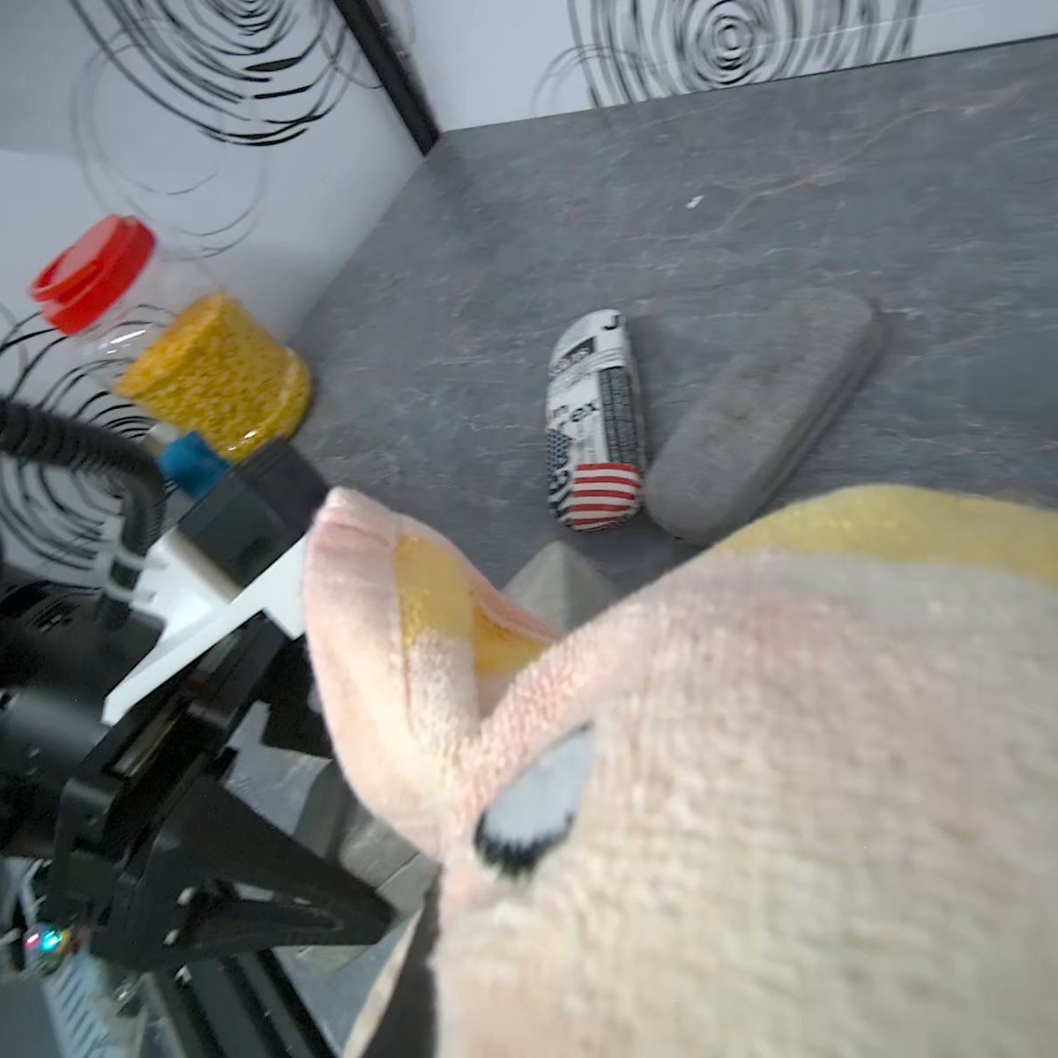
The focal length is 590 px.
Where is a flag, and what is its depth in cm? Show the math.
Position in the image: (596, 420)
Opposite edges: (544, 422), (644, 418)
Apparent span = sqrt((644 - 544)^2 + (422 - 418)^2) = 100 px
Real span ≈ 6.5 cm
Depth = focal length * real span / apparent span = 590 * 6.5 / 100 = 38.4 cm
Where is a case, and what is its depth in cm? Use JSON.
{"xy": [766, 417], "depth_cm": 31.3}
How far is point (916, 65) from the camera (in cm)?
43.2
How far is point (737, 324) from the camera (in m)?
0.397
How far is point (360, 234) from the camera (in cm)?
80.3
